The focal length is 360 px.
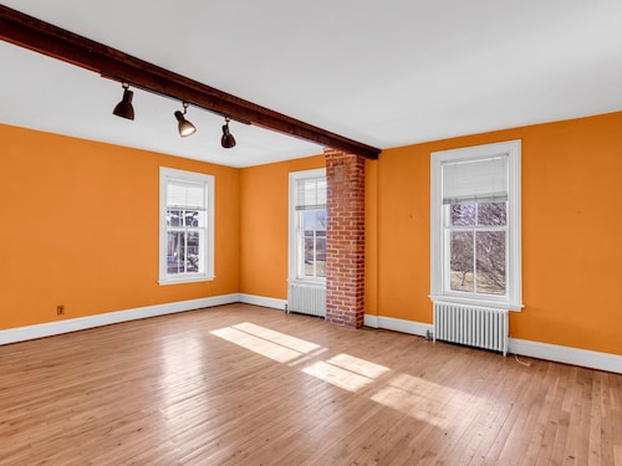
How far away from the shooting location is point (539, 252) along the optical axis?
13.7 ft

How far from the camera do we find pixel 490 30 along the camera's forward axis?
228 cm

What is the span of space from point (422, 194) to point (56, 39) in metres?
4.29

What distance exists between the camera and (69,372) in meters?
3.74

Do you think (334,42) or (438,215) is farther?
(438,215)

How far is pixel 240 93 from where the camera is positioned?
344cm

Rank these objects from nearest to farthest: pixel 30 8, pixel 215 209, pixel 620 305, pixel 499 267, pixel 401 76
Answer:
pixel 30 8
pixel 401 76
pixel 620 305
pixel 499 267
pixel 215 209

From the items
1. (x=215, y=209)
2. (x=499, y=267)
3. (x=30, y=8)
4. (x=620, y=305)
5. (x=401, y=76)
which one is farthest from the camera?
(x=215, y=209)

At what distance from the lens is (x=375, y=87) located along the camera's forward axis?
10.6 feet

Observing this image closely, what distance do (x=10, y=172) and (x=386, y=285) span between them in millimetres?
5252

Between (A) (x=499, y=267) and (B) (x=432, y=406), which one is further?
(A) (x=499, y=267)

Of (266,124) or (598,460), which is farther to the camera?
(266,124)

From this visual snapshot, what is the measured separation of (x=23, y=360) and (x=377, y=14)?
4.85m

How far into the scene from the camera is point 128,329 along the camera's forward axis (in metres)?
5.33

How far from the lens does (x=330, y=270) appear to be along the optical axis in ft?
19.2

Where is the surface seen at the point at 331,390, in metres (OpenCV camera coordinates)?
(0.19, 1.43, 3.30)

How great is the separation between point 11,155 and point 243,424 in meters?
4.52

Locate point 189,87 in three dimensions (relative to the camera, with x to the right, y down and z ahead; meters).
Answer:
(-1.05, -1.27, 3.19)

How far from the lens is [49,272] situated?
16.5ft

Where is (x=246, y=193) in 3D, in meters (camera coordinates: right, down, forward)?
(-1.29, -0.81, 7.42)

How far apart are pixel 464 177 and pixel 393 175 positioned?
1042 mm

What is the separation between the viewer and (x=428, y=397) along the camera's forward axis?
125 inches

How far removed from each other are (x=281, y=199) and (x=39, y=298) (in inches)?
154
